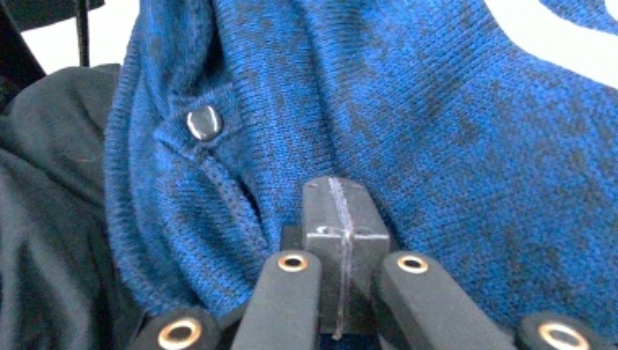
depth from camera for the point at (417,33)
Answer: It's 0.127m away.
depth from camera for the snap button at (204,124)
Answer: It's 0.141m away.
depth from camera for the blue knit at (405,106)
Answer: It's 0.126m away.
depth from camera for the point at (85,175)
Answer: It's 0.223m away.
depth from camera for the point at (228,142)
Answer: It's 0.141m away.
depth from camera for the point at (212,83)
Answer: It's 0.150m away.
